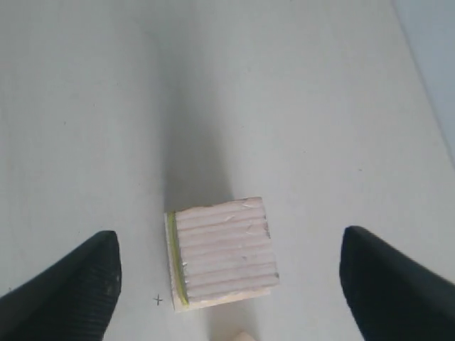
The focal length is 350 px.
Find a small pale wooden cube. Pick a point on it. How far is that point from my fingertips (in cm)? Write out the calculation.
Where the fingertips would meet: at (230, 254), depth ≈ 12.0 cm
Small pale wooden cube: at (222, 256), depth ≈ 18.6 cm
Ahead = object depth - fingertip depth = 18.6 - 12.0 = 6.6 cm
Right of the fingertips ≈ -0.4 cm
Down from the fingertips ≈ 1.9 cm
Distance = √(ahead² + right² + down²) = √(6.6² + (-0.4)² + 1.9²) = 6.9 cm
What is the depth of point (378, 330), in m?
0.10
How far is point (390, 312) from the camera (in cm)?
8.9
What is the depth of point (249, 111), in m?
0.43
